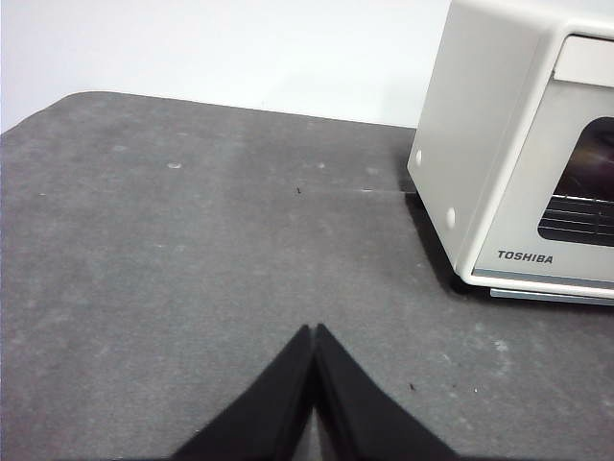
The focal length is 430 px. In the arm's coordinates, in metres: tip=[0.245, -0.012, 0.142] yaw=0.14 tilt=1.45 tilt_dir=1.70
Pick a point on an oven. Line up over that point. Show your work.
Oven: at (518, 163)
Going straight down, the gripper lands: below the picture
Offset right in the picture ≈ 0.128 m
Offset up in the picture ≈ 0.170 m
Picture right, in the arm's axes = (cos(yaw), sin(yaw)) = (cos(0.14), sin(0.14)) = (0.990, 0.140)
Picture up, in the arm's axes = (-sin(yaw), cos(yaw)) = (-0.140, 0.990)
Move = offset right × picture right + offset up × picture up = 0.128 × (0.990, 0.140) + 0.170 × (-0.140, 0.990) = (0.103, 0.186) m
Target = tip + move = (0.245, -0.012) + (0.103, 0.186) = (0.348, 0.174) m
Length of the move = √(0.103² + 0.186²) = 0.213 m
Lined up before the move (within 0.02 m)? 0.213 ≥ 0.02, so no
